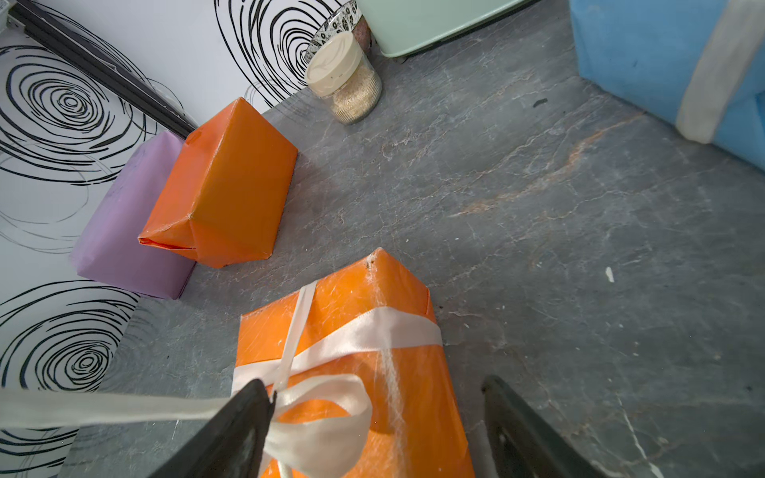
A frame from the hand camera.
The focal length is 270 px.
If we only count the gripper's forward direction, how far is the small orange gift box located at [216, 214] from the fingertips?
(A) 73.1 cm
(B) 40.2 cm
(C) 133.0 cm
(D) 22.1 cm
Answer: D
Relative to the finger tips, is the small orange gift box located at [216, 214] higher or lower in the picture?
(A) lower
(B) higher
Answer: B
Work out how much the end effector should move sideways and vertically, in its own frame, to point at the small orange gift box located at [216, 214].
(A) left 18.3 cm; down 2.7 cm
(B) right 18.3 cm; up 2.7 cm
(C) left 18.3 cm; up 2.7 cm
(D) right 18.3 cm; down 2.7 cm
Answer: A
